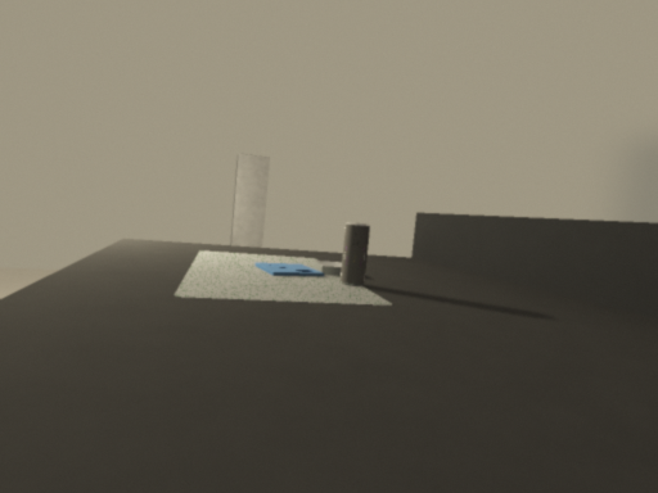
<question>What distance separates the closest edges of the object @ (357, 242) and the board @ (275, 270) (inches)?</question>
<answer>2.6 in</answer>
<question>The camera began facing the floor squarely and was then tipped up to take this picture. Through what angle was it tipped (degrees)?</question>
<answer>86°</answer>
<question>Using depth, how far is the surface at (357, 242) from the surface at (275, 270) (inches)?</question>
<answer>8.1 in</answer>
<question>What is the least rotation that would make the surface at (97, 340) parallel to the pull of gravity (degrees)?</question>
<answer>90°</answer>
